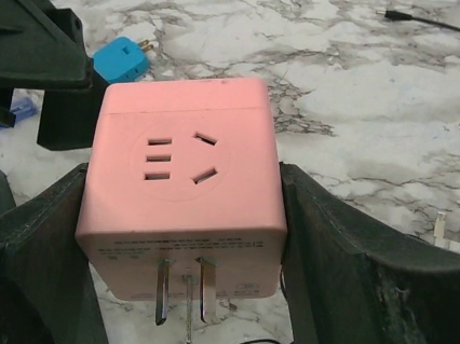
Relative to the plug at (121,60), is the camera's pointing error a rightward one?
Yes.
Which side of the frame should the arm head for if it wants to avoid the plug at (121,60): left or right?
Right.
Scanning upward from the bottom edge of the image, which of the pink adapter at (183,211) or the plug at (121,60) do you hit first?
The pink adapter.
